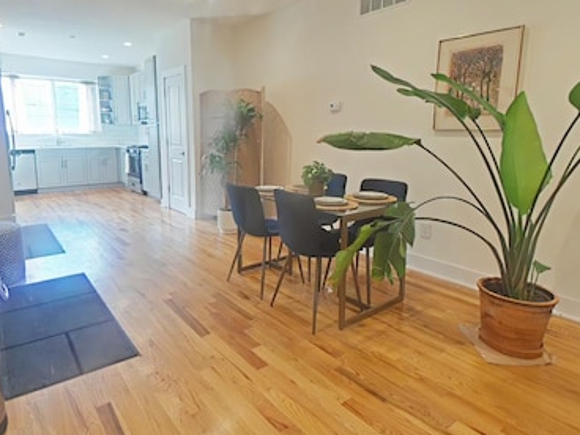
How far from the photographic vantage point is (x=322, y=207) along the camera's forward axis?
8.55 feet

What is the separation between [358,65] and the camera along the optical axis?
3876 mm

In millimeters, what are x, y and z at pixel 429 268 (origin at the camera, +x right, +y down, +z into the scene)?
(1252, 446, 3666)

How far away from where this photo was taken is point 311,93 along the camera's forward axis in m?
4.44

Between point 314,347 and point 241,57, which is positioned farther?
point 241,57

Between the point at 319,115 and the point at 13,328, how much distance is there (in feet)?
11.4

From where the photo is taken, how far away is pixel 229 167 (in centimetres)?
498

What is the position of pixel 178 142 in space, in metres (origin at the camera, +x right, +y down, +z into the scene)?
(-1.69, -1.14, 5.55)

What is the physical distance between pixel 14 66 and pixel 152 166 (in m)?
3.65

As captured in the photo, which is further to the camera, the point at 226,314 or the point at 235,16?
the point at 235,16

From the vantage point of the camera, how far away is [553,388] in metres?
2.17

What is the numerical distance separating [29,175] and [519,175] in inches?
319

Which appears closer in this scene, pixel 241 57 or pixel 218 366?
pixel 218 366

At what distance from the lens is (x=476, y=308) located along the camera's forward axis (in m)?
3.01

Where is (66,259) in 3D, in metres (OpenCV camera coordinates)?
(-2.29, 0.41, 3.77)

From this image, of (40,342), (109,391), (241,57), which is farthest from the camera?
(241,57)

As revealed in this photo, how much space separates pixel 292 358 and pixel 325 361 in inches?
7.5

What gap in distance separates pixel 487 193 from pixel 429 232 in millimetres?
645

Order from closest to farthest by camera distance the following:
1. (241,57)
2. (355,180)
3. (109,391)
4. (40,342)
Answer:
(109,391)
(40,342)
(355,180)
(241,57)

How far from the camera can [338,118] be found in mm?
4182

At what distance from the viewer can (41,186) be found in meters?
7.30

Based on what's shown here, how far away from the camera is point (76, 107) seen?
26.1 ft

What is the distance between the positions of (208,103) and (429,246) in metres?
3.26
